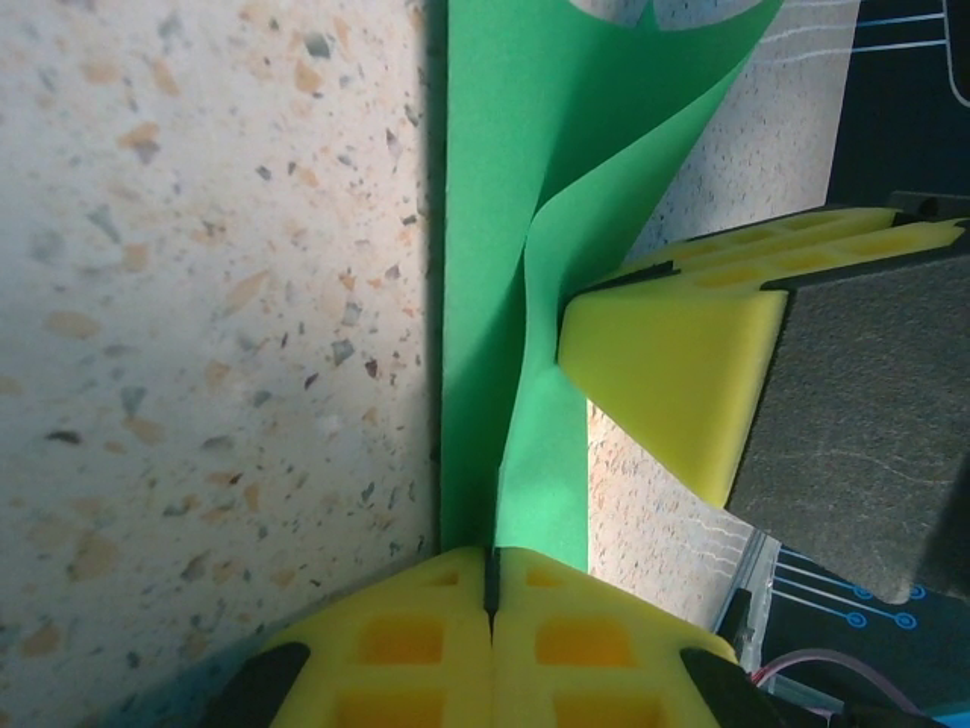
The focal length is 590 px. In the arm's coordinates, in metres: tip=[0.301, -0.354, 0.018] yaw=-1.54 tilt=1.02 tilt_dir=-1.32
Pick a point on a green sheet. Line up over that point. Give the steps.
Green sheet: at (578, 112)
Going straight down, the gripper lands at: (452, 563)
Offset right in the image ≈ 0.030 m
Offset up in the image ≈ 0.071 m
Image right, in the arm's axes = (cos(yaw), sin(yaw)) = (cos(-1.54), sin(-1.54)) = (0.031, -1.000)
Image up, in the arm's axes = (-sin(yaw), cos(yaw)) = (1.000, 0.031)
Move = offset right × image right + offset up × image up = 0.030 × (0.031, -1.000) + 0.071 × (1.000, 0.031) = (0.072, -0.028) m
New position = tip + move = (0.301, -0.354) + (0.072, -0.028) = (0.373, -0.382) m
Length of the move = √(0.072² + (-0.028)²) = 0.077 m
Lined up already (within 0.02 m)? 0.077 ≥ 0.02, so no
